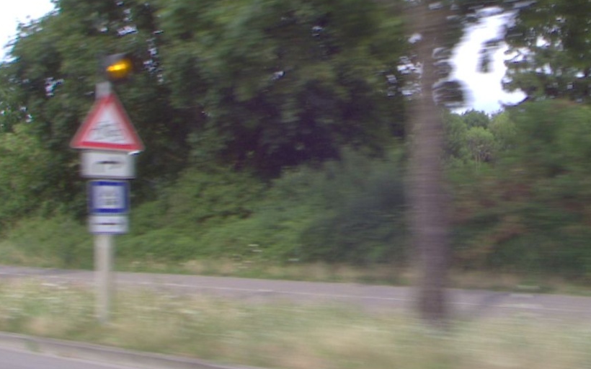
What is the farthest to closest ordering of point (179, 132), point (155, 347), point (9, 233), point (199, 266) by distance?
1. point (9, 233)
2. point (179, 132)
3. point (199, 266)
4. point (155, 347)

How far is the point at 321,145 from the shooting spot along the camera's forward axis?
66.7 ft

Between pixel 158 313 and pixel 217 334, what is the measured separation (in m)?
1.63

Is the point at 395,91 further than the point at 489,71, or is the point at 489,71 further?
the point at 395,91

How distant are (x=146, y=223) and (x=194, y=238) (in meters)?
2.39

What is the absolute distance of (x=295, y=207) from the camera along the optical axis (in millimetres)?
17093

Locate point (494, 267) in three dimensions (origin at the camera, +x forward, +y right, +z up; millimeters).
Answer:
(12701, 3679, -1482)

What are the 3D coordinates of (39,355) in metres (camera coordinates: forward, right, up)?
(8.49, -2.89, -1.89)

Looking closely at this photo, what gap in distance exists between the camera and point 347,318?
8871mm

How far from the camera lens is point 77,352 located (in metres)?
8.58

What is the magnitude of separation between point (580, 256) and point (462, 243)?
2.37 meters

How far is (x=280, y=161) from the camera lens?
22790mm

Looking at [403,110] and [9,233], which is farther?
[9,233]

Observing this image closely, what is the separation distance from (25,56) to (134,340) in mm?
12903

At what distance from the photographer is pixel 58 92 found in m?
19.0

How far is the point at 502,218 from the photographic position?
43.9ft

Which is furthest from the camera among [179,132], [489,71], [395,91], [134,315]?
[179,132]

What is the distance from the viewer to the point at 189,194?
18.8 m

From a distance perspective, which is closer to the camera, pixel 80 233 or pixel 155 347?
pixel 155 347

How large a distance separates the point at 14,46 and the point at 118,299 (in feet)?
34.7

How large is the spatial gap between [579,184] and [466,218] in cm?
229

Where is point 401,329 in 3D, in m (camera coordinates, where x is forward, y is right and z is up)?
(7.03, 1.08, -1.41)

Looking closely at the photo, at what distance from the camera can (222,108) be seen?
56.8ft
